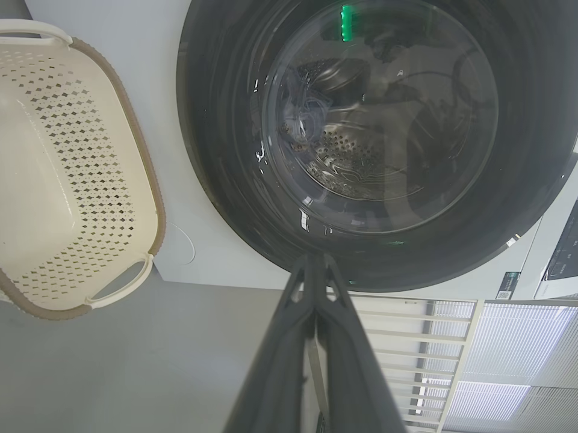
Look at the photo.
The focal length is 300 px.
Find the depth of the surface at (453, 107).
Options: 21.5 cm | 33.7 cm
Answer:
33.7 cm
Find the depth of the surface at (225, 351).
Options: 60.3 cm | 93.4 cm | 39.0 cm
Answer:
93.4 cm
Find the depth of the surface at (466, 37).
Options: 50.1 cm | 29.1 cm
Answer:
29.1 cm
